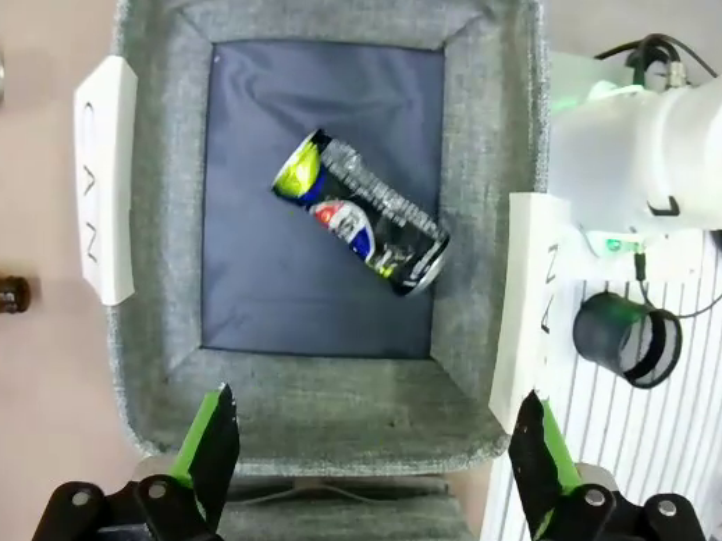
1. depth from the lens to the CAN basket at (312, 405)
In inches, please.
I'd estimate 12.3 inches.
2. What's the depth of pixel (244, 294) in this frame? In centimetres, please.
About 34.4 centimetres from the camera.
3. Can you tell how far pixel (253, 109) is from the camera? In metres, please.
Maybe 0.334 metres.
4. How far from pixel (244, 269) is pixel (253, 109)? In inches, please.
Best guess: 4.4 inches.
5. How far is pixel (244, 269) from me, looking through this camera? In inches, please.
Around 13.5 inches.
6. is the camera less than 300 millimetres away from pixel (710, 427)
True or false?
false
